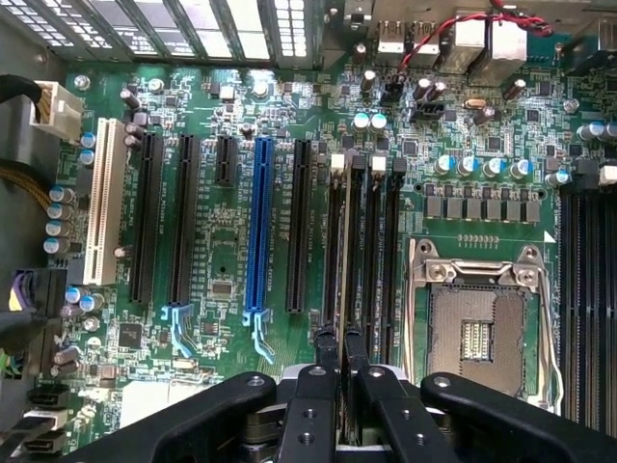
The estimated depth of point 94,83 from the camera is 21.1 cm.
The Euclidean distance from point 128,400 to point 452,353 measures 16.7 cm.
The z-distance from the camera to point 59,287 is 19.8 cm.
Going straight from point 94,83 to point 132,257 covers 10.2 cm.
Measured from the camera, point 128,400 is 19.0 cm away.
The distance between the lens and point 132,257 is 19.5 cm.
